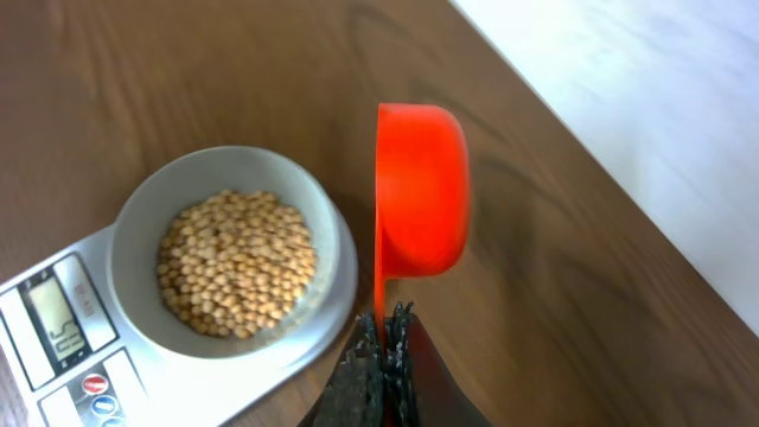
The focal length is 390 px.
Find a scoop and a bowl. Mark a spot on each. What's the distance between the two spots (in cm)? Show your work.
Scoop: pixel (422, 167), depth ≈ 9.9 cm
Bowl: pixel (246, 170), depth ≈ 24.2 cm
Difference across the image ≈ 9.5 cm
Depth difference = 24.2 - 9.9 = 14.3 cm
Straight-line distance = sqrt(difference across the image^2 + depth difference^2) = sqrt(9.5^2 + 14.3^2) = 17.2 cm
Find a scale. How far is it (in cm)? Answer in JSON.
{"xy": [96, 375], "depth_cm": 23.4}
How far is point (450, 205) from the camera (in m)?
0.099
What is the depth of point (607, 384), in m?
0.293
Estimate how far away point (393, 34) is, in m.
0.385
